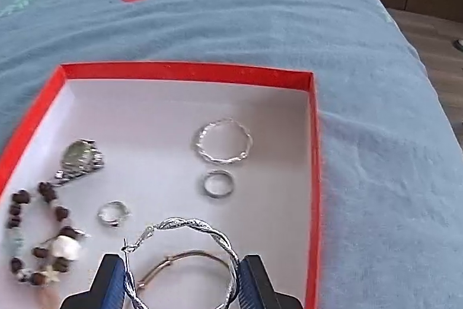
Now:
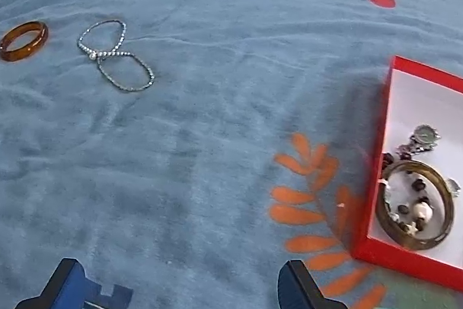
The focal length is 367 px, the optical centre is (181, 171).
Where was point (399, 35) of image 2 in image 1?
[129, 30]
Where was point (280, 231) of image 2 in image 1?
out of view
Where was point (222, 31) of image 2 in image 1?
out of view
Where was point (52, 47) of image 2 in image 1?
out of view
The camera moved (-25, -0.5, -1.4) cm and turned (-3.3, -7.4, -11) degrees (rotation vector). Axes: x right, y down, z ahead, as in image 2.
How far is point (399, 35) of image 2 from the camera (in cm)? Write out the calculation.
Same point in image 1: (129, 30)
Lens distortion: too large to triangulate
Estimated depth: about 37.7 cm
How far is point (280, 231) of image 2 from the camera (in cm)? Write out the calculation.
Same point in image 1: out of view, so can't triangulate
Estimated depth: about 25.7 cm
